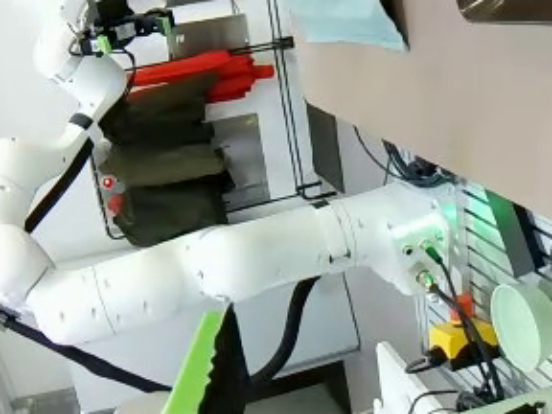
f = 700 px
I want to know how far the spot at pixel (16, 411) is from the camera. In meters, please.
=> Depth: 4.436 meters.
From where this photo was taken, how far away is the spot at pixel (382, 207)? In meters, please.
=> Around 1.059 meters.
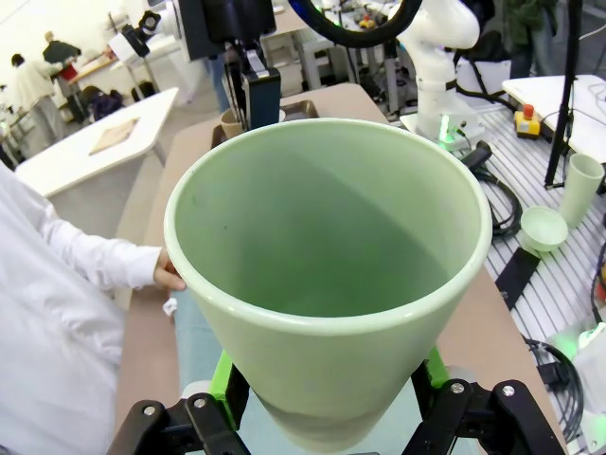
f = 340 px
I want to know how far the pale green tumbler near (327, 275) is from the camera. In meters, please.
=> Depth: 0.155 meters.
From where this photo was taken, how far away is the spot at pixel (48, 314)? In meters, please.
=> Around 0.393 meters.
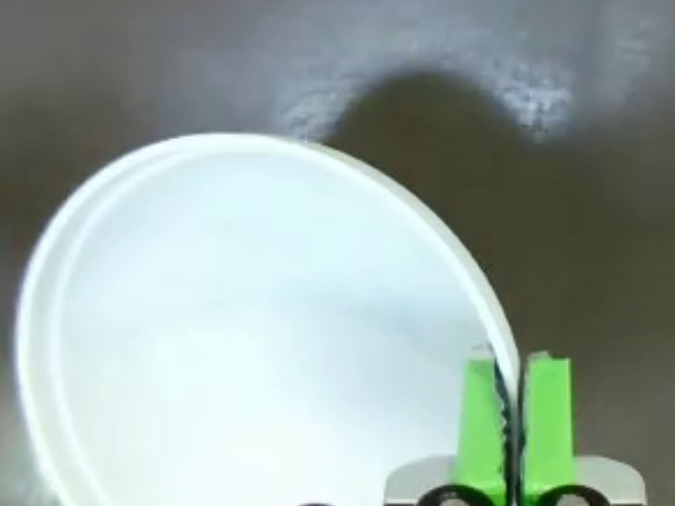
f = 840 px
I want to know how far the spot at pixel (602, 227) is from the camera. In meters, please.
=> Depth: 0.240 meters.
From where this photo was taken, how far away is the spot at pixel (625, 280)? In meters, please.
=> Around 0.242 meters.
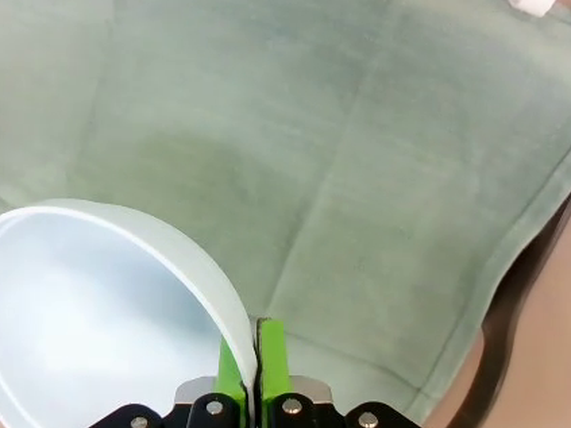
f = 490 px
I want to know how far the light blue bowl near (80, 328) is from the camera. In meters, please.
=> Depth: 0.172 meters.
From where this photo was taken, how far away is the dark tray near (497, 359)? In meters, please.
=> Around 0.196 meters.
